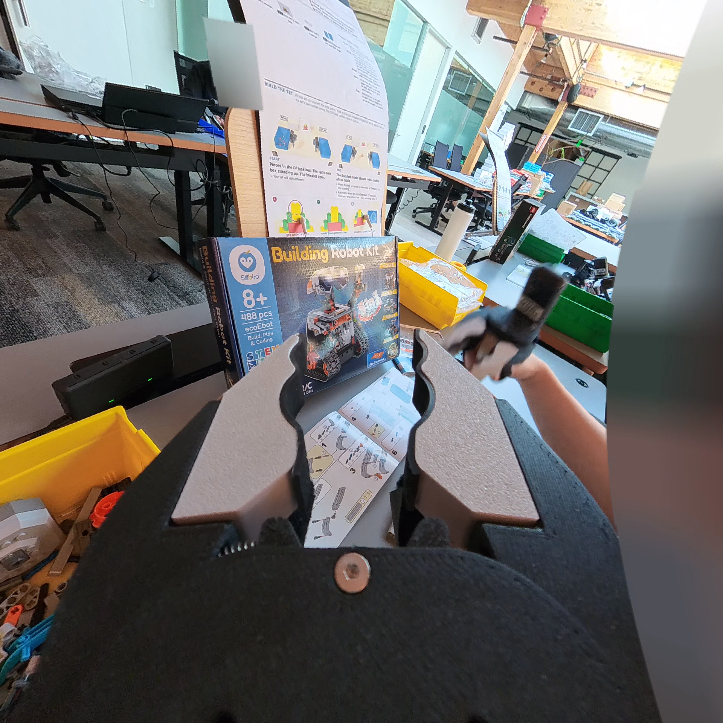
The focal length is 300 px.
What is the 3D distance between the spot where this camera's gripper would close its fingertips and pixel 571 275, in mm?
1776

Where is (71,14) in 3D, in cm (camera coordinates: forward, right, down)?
(266.0, -254.1, -304.3)

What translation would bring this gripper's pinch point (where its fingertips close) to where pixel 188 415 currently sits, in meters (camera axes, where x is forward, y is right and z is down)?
(0.251, -0.230, 0.087)

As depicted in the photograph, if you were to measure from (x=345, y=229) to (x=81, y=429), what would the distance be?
0.472m

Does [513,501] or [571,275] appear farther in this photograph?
[571,275]

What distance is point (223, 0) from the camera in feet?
10.212

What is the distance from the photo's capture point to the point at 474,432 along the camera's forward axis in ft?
0.265

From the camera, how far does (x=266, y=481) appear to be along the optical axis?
6.9 centimetres

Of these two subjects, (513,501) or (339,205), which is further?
(339,205)

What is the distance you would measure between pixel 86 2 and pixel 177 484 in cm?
478.2

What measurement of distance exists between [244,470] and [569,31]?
7.668 m

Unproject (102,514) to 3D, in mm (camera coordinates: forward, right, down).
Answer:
(286, -244, 144)

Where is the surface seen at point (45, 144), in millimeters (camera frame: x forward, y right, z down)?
(1034, -1076, -741)

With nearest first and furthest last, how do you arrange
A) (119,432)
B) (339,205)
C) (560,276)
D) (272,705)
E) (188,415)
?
(272,705) < (119,432) < (560,276) < (188,415) < (339,205)

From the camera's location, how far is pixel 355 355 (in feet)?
1.676

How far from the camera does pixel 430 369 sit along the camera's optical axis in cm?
10.5

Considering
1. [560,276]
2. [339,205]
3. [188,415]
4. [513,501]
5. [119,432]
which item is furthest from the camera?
[339,205]

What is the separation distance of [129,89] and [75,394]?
133.7cm

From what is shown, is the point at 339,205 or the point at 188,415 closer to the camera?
the point at 188,415

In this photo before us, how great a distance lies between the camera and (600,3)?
4430 millimetres

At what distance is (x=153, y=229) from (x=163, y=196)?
71.5cm

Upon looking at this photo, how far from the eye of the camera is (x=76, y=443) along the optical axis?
0.263m

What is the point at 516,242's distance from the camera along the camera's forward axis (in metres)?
1.353

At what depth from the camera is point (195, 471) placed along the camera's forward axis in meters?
0.071

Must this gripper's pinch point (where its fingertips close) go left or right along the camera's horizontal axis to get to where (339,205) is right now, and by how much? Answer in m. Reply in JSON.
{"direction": "left", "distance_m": 0.038}

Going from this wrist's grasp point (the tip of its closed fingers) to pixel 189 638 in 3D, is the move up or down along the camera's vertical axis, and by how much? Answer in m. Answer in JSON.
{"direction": "down", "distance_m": 0.054}

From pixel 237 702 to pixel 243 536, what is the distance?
0.095ft
